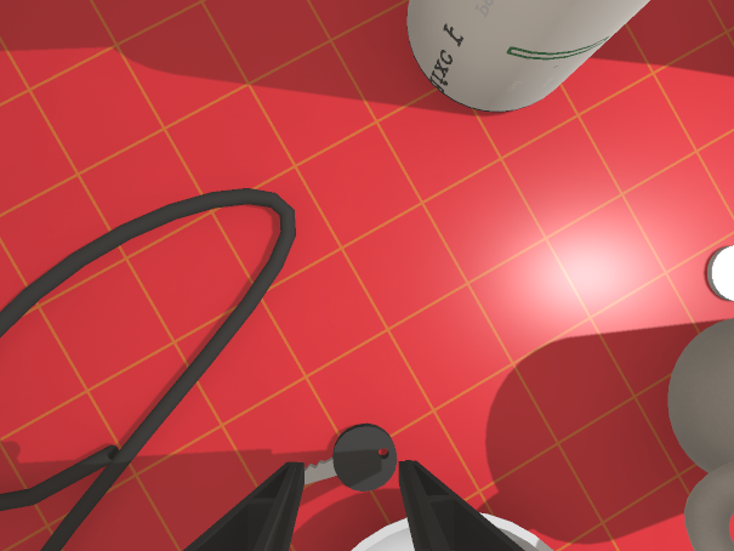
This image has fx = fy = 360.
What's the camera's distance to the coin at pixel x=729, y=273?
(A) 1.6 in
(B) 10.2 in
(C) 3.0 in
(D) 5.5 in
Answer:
D
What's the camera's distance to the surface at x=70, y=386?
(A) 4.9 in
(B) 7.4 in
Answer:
A
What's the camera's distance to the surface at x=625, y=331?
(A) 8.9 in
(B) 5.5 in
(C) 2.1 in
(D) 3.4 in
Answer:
B
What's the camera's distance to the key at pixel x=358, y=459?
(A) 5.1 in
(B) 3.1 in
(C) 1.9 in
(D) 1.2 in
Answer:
A
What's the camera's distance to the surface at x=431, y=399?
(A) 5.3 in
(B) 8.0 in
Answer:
A
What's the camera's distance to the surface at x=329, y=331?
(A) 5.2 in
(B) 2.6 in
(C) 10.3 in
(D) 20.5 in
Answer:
A
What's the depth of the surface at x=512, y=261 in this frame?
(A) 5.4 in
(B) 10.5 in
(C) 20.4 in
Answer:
A
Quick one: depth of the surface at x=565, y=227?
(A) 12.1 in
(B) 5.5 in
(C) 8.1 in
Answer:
B
